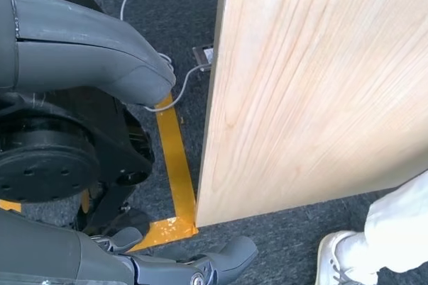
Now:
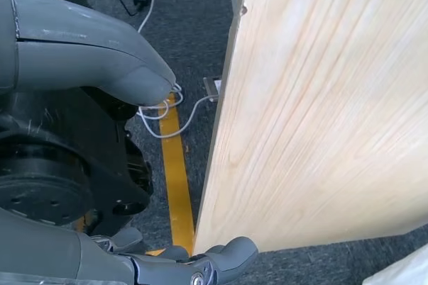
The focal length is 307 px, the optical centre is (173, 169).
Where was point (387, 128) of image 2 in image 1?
[375, 78]
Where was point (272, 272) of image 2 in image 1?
[273, 232]
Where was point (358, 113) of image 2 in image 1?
[347, 65]
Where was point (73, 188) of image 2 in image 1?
[81, 156]
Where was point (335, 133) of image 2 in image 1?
[325, 87]
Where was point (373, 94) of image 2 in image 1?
[360, 44]
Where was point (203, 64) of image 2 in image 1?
[191, 33]
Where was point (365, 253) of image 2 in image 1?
[361, 207]
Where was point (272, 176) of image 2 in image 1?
[268, 135]
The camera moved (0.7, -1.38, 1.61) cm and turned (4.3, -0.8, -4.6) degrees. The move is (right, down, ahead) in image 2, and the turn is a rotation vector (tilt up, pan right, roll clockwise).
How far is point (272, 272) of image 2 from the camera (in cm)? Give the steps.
In image 1: (273, 232)
Lens distortion: small
Without the rotation = (273, 232) rotated by (-4.3, 0.8, 4.6) degrees = (273, 265)
Disparity in y = 265 - 272 = -7 px, too small to triangulate
Estimated depth ≈ 73.2 cm
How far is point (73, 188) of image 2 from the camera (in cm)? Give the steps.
In image 1: (81, 156)
Lens distortion: small
Without the rotation = (81, 156) rotated by (-4.3, 0.8, 4.6) degrees = (86, 172)
Disparity in y = 172 - 188 = -16 px
Pixels from centre = 172 - 169 = 3 px
Depth = (focal length * move down - pixels from centre * move ahead) / disparity = (307 * (-1.38) - 3 * 1.61) / (-16) = (-423.66 - 4.83) / (-16) = -428.49 / (-16) = 26.8 cm
